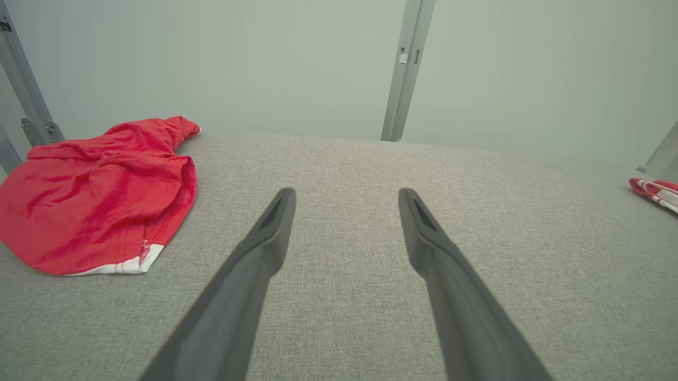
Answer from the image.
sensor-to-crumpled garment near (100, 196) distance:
238 mm
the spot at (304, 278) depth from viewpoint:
212 mm
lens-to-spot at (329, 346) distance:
174 mm
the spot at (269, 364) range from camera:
163 mm
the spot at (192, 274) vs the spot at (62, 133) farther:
the spot at (62, 133)
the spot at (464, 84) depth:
724 mm
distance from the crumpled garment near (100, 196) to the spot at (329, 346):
250 mm
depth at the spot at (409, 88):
727 mm
